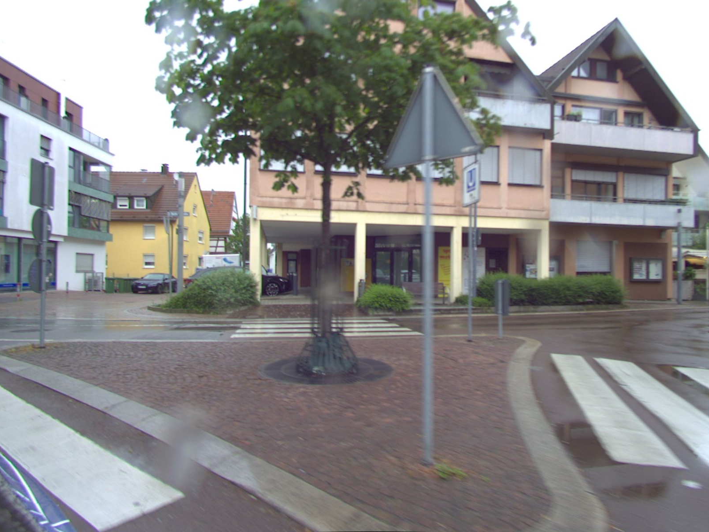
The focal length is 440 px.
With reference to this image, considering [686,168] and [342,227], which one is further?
[686,168]

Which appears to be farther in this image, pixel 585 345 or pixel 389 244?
pixel 389 244

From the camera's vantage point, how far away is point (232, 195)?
62.8 m

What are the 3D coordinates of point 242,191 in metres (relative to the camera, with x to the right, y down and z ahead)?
(-4.06, -2.63, 16.25)

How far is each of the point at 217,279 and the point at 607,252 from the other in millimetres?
18970

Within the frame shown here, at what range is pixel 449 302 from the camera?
17.8 meters

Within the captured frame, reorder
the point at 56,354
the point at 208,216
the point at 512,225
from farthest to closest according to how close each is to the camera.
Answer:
the point at 208,216 > the point at 512,225 > the point at 56,354

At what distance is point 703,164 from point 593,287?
25397 mm

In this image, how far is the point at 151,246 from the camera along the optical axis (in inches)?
1707

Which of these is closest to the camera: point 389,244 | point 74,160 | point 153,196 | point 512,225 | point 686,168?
point 512,225

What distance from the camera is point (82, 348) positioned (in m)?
7.69

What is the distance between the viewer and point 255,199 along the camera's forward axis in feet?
53.1

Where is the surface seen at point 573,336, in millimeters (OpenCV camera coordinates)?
(4986, 1568, 9849)

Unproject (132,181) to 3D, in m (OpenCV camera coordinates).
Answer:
(-23.07, -8.52, 47.18)

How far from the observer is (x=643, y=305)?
61.5 feet

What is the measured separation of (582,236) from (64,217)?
31083mm

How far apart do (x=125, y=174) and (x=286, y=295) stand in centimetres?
3582

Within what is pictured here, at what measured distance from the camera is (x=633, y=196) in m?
20.5

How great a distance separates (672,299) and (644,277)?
1.96 meters

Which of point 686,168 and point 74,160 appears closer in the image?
point 74,160

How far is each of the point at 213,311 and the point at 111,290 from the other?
20490 mm

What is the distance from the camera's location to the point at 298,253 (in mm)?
38730

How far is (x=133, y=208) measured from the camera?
145 feet
